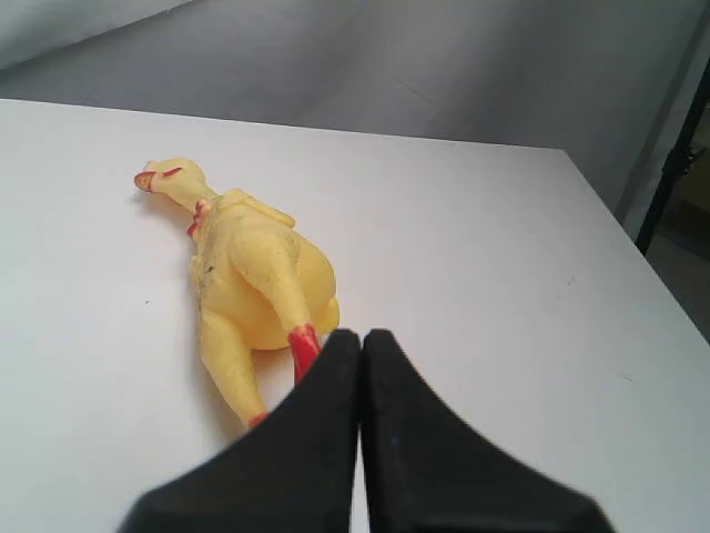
remaining fingertip advance to the rubber chicken @ <252, 278>? Reply in plain English.
Answer: In the gripper's forward direction, the gap from the tips to the rubber chicken @ <252, 278> measures 18.5 centimetres.
Left or right: which way must the jaws travel to line up with the rubber chicken @ <252, 278>? Reply in plain English.
Answer: Aligning the TCP with the rubber chicken @ <252, 278> requires a shift to the left.
